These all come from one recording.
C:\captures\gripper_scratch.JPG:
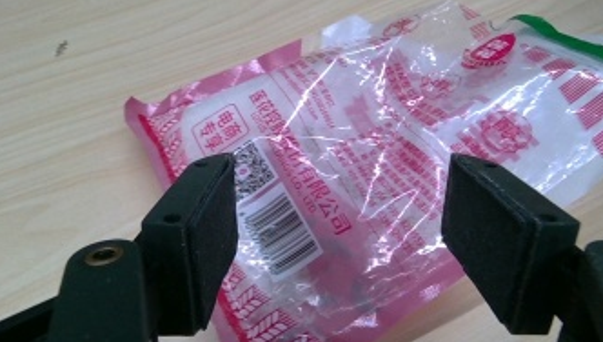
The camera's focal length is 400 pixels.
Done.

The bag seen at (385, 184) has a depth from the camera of 6.6 inches.
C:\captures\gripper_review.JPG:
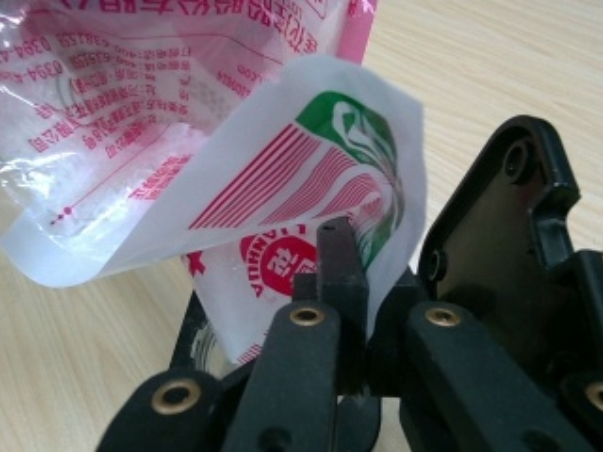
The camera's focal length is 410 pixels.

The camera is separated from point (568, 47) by 13.9 inches.
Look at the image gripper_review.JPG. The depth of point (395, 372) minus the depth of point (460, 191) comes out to -1.4 inches.
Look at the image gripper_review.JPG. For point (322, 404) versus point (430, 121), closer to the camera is point (322, 404).
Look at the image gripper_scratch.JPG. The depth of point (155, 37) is 10.5 inches.
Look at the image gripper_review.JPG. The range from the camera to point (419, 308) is 2.9 inches.
